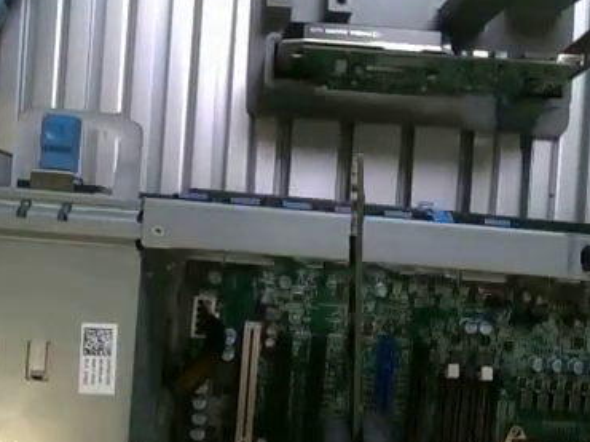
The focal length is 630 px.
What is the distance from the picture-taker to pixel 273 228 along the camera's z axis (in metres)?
0.227

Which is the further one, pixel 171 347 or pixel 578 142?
pixel 578 142

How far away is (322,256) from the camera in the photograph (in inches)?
8.97

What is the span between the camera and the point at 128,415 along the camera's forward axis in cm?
22.7

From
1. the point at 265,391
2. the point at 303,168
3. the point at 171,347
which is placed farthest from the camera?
the point at 303,168

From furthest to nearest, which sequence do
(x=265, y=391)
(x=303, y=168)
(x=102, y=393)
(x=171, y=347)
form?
(x=303, y=168), (x=265, y=391), (x=171, y=347), (x=102, y=393)

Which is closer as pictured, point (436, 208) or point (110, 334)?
point (110, 334)

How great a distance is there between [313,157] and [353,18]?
90 millimetres

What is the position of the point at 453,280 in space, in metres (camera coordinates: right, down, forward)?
(0.098, 0.037, 0.386)

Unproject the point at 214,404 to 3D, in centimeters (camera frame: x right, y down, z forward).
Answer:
(-4.8, 11.0, 37.1)

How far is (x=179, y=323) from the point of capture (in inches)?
14.13

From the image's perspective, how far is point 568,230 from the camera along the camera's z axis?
1.270 ft

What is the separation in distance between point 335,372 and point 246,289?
74 millimetres

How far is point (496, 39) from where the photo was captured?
16.02 inches

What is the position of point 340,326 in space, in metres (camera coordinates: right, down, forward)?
(0.028, 0.064, 0.381)

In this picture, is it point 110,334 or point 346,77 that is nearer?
point 110,334

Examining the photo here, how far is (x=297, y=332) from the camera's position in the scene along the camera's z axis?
14.91 inches

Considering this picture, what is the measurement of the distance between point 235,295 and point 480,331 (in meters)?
0.152

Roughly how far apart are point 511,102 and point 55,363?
1.000ft

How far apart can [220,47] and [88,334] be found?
0.231m

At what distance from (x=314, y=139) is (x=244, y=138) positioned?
45 mm

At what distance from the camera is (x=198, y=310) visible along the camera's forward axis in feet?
1.164

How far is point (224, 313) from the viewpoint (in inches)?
14.78
